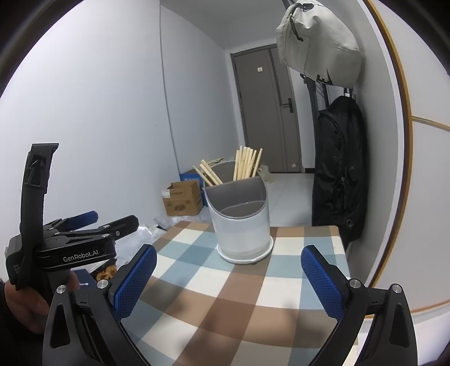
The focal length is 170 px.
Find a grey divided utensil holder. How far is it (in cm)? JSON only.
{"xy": [249, 236], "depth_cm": 28.9}
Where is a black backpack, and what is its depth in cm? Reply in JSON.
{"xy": [341, 182], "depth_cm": 37.1}
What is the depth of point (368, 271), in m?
0.288
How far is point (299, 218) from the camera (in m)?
1.244
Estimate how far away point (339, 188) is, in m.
0.382
